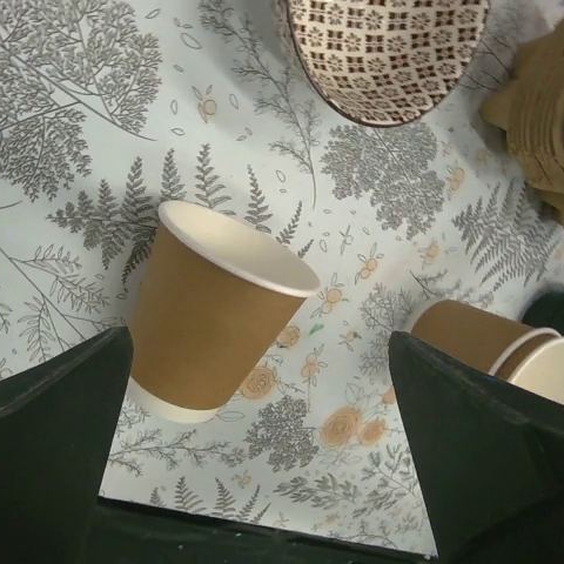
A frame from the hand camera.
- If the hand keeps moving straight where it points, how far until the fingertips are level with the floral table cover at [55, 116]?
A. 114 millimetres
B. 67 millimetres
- A
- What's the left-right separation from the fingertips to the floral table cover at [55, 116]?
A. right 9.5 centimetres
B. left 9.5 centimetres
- B
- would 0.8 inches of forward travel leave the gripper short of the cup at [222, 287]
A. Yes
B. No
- A
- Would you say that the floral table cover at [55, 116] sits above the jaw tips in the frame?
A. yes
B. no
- A
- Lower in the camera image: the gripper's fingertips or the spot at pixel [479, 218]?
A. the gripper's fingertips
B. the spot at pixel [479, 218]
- A
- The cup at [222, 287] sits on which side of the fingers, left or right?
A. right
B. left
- B
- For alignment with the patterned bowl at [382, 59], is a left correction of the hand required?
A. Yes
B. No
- B
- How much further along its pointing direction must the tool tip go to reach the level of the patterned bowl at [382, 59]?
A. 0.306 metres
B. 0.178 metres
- B
